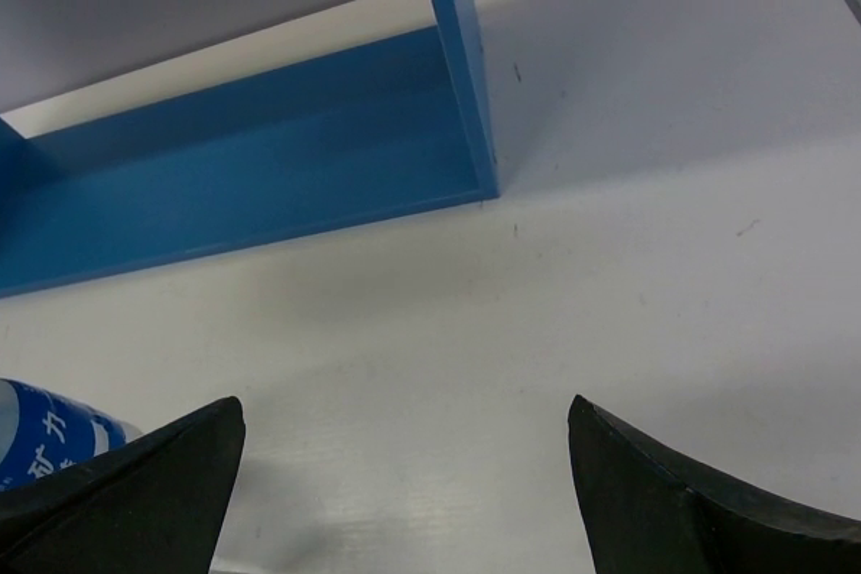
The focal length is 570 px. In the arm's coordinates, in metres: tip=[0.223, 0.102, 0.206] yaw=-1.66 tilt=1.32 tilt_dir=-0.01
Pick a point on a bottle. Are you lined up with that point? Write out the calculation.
Bottle: at (15, 433)
Going straight down, the gripper lands at: (514, 519)
Gap right in the picture ≈ -0.193 m
Gap up in the picture ≈ 0.020 m
Picture right, in the arm's axes = (cos(yaw), sin(yaw)) = (cos(-1.66), sin(-1.66)) = (-0.089, -0.996)
Picture up, in the arm's axes = (-sin(yaw), cos(yaw)) = (0.996, -0.089)
Move = gap right · picture right + gap up · picture up = -0.193 · (-0.089, -0.996) + 0.020 · (0.996, -0.089) = (0.037, 0.190) m
Goal = tip + move = (0.223, 0.102) + (0.037, 0.190) = (0.260, 0.292) m
Length of the move = √(0.037² + 0.190²) = 0.194 m
Lined up (within 0.02 m)? 0.194 ≥ 0.02, so no
